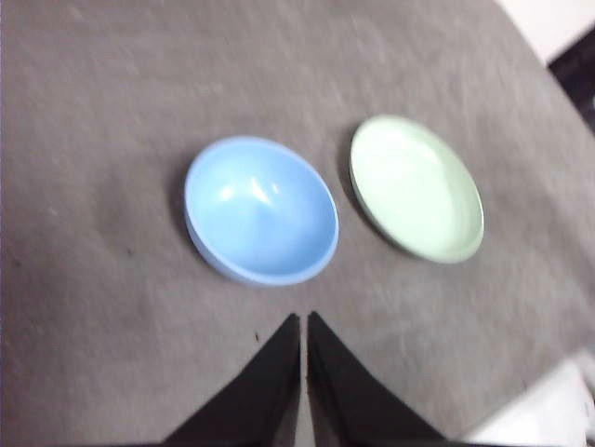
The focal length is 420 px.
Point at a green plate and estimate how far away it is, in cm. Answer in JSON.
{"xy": [414, 186], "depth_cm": 53.9}
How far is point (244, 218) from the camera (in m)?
0.393
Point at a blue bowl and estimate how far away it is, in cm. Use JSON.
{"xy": [263, 221], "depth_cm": 40.1}
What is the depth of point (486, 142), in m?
0.685
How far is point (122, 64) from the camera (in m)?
0.415
